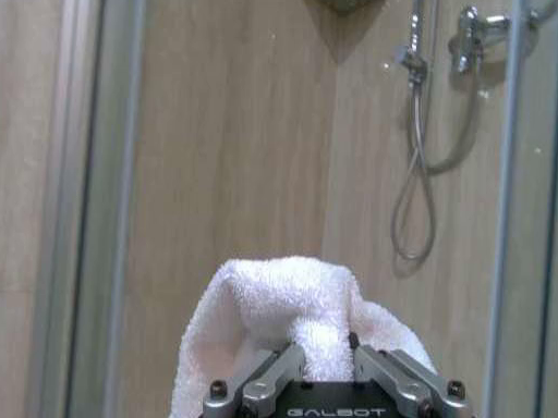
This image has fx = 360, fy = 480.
<question>Which object, the towel near x=269, y=308 or the spot at pixel x=239, y=187, has more distance to the camera?</question>
<answer>It would be the spot at pixel x=239, y=187.</answer>
<question>how far away is the spot at pixel x=242, y=59 from the camera in this shot
In cm, please.</question>
<answer>I'd estimate 110.4cm.</answer>
<question>Does the spot at pixel x=396, y=376 or the spot at pixel x=207, y=25 sit farther from the camera?</question>
<answer>Looks like the spot at pixel x=207, y=25.</answer>
<question>what's the real distance the spot at pixel x=396, y=376 to the towel near x=269, y=308
In cm, please.</question>
<answer>I'd say 7.3cm.</answer>
